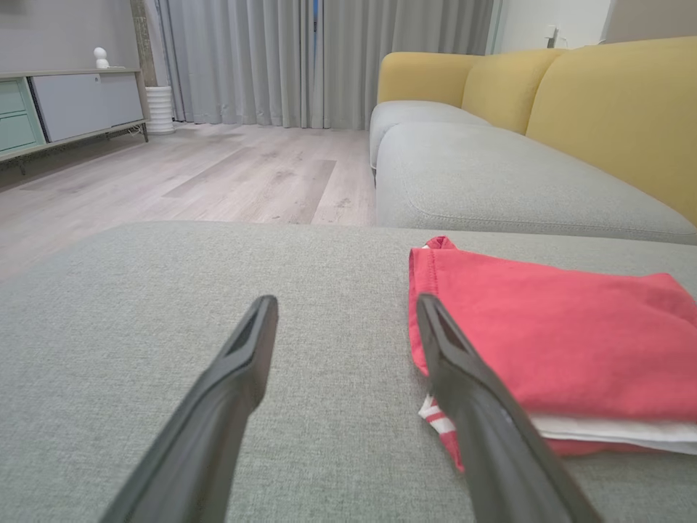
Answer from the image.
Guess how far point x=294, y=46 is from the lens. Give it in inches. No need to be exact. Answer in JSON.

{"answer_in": 127}

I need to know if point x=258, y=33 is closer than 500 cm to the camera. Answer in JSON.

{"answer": true}

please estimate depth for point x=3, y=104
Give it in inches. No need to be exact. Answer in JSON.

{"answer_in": 60}

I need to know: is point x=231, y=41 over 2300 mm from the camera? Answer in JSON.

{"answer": true}

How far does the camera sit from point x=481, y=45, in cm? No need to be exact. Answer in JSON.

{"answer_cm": 315}

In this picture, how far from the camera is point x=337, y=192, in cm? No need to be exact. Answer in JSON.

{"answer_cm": 174}

